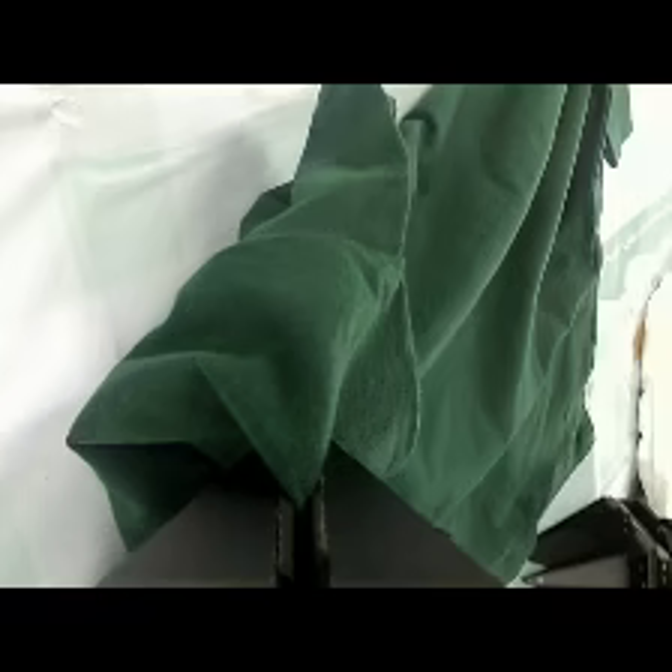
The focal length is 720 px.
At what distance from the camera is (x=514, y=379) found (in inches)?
15.34

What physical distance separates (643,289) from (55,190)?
571 mm

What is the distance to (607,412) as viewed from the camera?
61.3cm

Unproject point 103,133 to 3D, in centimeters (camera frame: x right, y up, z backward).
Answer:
(-6.1, 6.2, -20.9)

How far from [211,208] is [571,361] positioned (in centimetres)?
33.7

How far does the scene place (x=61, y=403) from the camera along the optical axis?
0.214m

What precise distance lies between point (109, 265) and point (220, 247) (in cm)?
4.5

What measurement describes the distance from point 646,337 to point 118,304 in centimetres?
57.0

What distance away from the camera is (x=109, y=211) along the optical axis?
8.49 inches

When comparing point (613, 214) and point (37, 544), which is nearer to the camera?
point (37, 544)

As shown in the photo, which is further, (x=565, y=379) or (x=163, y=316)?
(x=565, y=379)

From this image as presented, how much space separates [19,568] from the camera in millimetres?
213

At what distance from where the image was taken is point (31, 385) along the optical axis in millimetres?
206

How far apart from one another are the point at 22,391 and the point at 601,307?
0.471 metres

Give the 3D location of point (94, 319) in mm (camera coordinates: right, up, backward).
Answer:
(-66, 8, -218)

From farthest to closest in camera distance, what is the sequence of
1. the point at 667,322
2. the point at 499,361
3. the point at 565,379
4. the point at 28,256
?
the point at 667,322
the point at 565,379
the point at 499,361
the point at 28,256

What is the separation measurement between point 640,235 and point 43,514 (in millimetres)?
547

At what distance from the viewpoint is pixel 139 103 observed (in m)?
0.217

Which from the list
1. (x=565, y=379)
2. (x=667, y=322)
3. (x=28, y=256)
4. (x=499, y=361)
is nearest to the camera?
(x=28, y=256)

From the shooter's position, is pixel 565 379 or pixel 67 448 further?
pixel 565 379

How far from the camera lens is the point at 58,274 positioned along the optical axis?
0.207 meters

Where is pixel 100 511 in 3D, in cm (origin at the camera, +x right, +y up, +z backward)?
(-6.8, -5.3, -23.2)

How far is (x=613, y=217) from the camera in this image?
0.545 meters
